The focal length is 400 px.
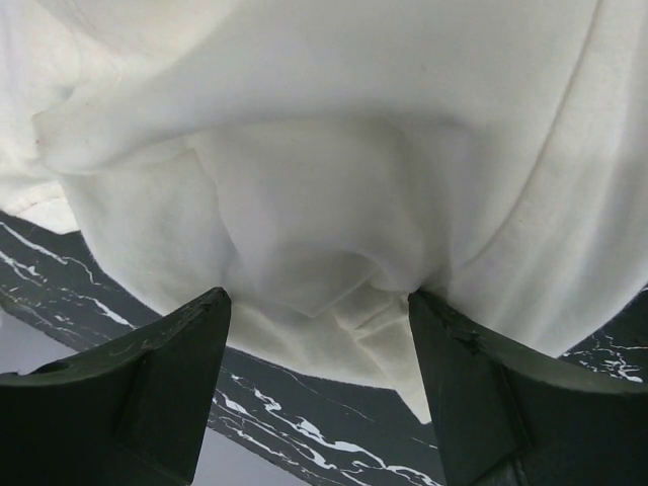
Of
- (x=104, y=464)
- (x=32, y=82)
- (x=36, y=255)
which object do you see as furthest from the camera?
(x=36, y=255)

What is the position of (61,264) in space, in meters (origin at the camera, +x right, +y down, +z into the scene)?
(-0.174, 0.012, 0.257)

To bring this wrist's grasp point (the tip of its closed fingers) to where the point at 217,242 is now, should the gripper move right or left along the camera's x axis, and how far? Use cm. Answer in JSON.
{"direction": "left", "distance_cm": 3.8}

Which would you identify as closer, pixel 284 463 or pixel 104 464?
pixel 104 464

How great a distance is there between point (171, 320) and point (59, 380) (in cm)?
4.5

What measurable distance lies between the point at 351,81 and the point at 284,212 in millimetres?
46

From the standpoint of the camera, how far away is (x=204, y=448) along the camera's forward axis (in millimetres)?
371

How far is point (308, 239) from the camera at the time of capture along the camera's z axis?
5.09 inches

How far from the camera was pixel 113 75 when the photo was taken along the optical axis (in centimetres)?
12.4

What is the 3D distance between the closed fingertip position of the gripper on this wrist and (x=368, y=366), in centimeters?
3.4

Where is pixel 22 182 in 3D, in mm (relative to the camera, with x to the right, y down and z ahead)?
(-140, -30, 181)

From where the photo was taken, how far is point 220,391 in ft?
0.932

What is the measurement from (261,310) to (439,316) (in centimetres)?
7.0

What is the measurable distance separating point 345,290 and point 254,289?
34 millimetres

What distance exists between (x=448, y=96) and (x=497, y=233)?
0.133 ft

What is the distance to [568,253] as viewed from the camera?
0.108 metres

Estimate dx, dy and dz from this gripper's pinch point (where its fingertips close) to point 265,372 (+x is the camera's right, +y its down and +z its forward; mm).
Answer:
(-34, 56, 88)

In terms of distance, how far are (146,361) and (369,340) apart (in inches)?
3.53

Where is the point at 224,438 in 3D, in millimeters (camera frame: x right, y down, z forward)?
(-89, 169, 345)

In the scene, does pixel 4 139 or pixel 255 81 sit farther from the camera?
pixel 4 139

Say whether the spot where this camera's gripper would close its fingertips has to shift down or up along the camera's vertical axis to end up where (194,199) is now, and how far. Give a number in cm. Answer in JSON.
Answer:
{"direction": "up", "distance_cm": 3.6}

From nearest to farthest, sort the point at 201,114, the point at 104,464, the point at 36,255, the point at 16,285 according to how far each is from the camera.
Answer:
1. the point at 104,464
2. the point at 201,114
3. the point at 36,255
4. the point at 16,285

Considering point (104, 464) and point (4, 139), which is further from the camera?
point (4, 139)

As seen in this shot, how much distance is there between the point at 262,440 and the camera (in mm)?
313

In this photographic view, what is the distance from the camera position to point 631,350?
12.8 centimetres

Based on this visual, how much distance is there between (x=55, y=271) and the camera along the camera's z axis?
10.54 inches

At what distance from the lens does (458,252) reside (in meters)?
0.119
